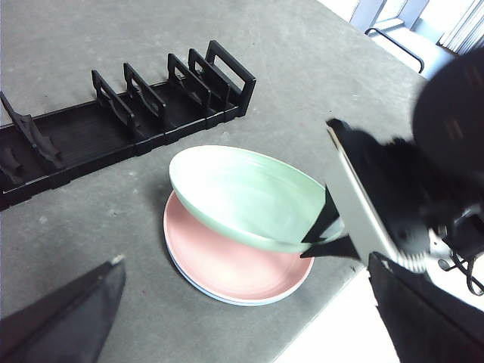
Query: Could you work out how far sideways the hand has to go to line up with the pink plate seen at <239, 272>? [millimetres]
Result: Left: 11mm.
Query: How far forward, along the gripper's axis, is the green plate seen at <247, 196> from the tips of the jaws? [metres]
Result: 0.280m.
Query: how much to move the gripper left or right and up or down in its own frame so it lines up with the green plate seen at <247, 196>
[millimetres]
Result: Left: 1mm, down: 92mm.
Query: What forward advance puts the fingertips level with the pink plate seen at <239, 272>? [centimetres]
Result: 25.4cm.
